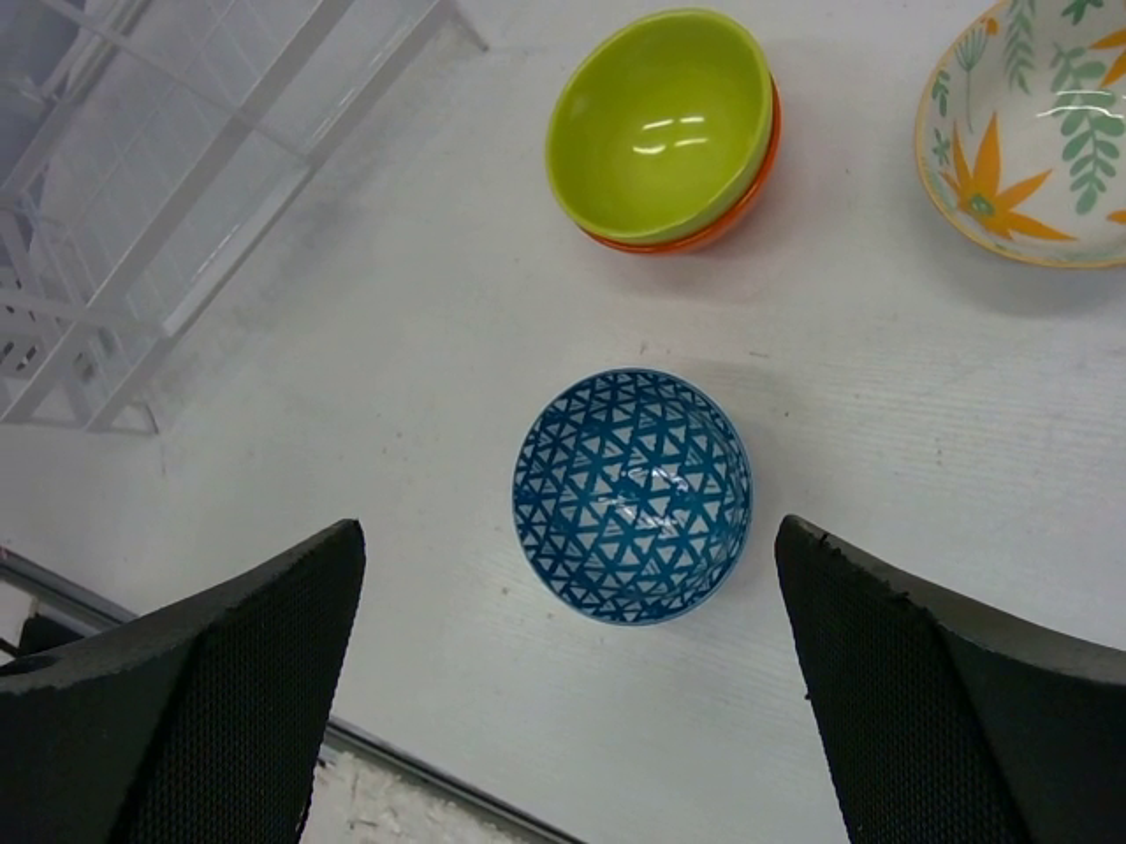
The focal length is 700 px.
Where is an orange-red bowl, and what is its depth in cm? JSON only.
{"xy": [701, 238], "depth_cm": 31.6}
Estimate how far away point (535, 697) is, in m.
0.386
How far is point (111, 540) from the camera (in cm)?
55.3
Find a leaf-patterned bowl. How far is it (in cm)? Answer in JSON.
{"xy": [1023, 115], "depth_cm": 30.8}
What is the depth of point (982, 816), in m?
0.075
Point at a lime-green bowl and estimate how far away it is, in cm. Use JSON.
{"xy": [658, 132], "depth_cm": 35.3}
